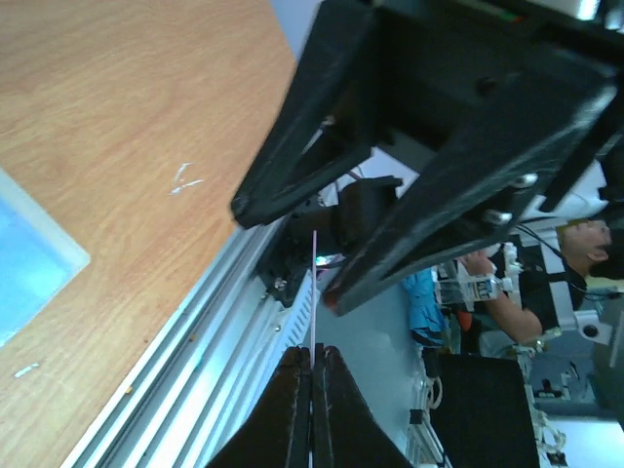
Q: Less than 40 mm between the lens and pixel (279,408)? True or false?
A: false
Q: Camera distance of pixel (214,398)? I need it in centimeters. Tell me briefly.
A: Looking through the camera, pixel (214,398) is about 33.9 cm away.
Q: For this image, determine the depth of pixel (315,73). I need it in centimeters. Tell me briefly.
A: Along the camera's viewing axis, pixel (315,73) is 11.7 cm out.
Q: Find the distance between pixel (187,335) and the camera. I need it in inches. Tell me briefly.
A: From the viewpoint of this photo, pixel (187,335) is 13.0 in away.
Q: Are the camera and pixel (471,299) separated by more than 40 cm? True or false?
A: true
